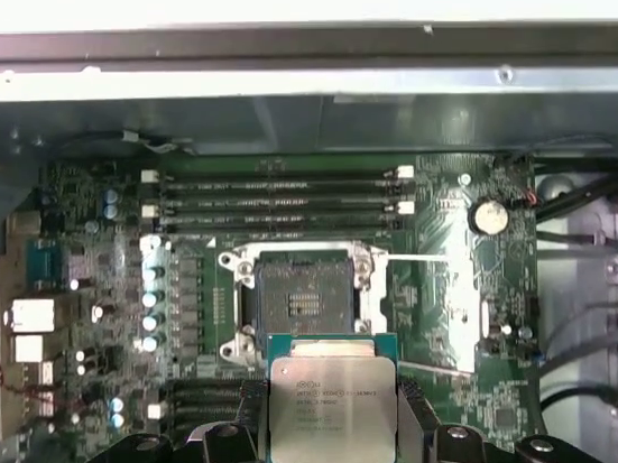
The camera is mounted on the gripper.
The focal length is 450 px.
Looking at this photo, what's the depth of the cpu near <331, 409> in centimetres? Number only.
15.2
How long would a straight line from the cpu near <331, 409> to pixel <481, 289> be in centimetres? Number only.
15.9
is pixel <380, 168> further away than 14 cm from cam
yep
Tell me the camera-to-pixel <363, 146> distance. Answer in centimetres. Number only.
25.6
